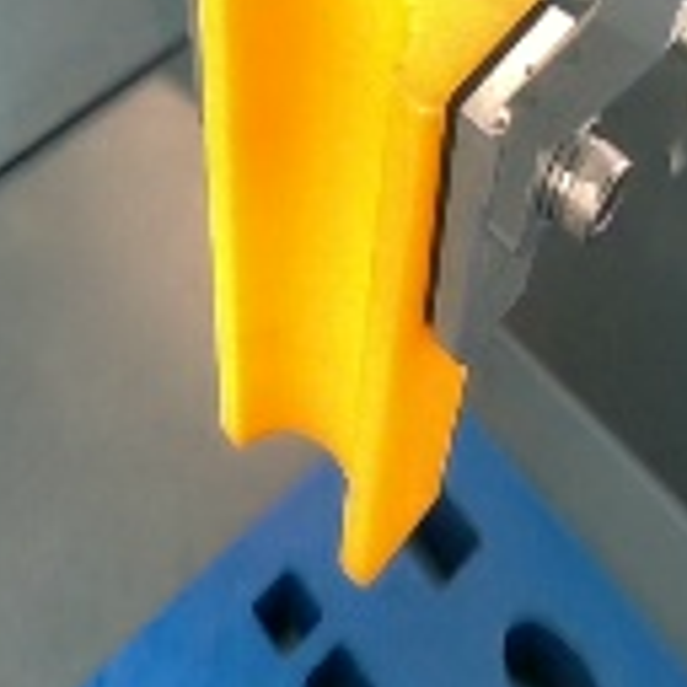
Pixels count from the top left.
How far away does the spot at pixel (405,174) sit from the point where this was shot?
Maybe 11 cm.

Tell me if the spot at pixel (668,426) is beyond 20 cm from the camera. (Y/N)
Y

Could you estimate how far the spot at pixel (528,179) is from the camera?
About 11 cm from the camera.

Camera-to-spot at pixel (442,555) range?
It's roughly 40 cm from the lens.

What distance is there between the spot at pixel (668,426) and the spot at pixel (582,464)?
I get 4 cm.

